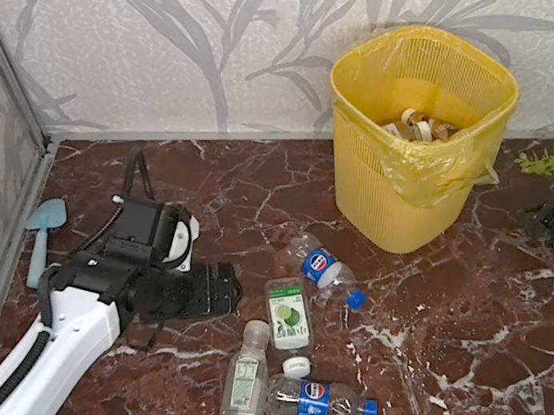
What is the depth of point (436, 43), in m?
0.997
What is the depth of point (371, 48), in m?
0.969
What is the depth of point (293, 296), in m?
0.959
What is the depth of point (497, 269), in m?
1.042
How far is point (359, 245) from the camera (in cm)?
107.1
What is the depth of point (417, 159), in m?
0.814
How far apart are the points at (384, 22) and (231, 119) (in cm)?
38.0
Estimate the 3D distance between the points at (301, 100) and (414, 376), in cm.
59.0
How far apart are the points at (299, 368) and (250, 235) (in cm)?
28.8
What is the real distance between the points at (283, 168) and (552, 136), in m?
0.594
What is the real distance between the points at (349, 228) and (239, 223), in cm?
20.6
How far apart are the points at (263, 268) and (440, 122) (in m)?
0.404
